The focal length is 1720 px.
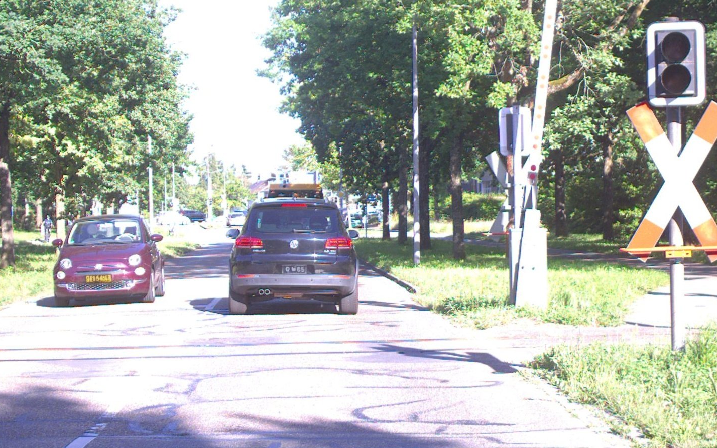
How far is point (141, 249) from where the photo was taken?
2869cm

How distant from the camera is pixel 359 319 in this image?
74.7 ft

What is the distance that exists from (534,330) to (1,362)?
6608mm

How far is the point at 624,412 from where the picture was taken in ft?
39.6

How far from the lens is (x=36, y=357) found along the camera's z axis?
17850mm

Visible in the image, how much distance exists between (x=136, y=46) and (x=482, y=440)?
2510 cm

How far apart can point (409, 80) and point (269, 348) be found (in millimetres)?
29323

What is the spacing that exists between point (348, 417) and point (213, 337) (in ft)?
25.7

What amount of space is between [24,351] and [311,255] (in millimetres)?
5724

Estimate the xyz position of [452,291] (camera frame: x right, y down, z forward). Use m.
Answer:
(1.58, 1.14, 29.13)

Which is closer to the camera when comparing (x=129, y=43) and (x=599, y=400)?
(x=599, y=400)

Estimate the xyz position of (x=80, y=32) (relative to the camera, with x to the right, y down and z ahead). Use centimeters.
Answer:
(-540, -369, 3344)

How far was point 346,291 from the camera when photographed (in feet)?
77.1

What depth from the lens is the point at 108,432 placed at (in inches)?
461

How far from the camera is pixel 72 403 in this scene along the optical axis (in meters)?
13.4

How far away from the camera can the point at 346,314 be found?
78.5 ft

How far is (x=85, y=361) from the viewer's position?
17.2 meters

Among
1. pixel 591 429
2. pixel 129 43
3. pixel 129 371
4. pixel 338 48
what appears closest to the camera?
pixel 591 429

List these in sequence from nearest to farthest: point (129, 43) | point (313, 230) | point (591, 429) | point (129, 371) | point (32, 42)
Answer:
point (591, 429) < point (129, 371) < point (313, 230) < point (32, 42) < point (129, 43)

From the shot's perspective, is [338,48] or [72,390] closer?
[72,390]

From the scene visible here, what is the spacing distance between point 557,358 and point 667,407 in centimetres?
402

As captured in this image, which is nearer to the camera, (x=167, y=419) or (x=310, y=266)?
(x=167, y=419)

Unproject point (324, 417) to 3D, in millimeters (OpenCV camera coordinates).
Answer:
(-246, 1378, 12333)
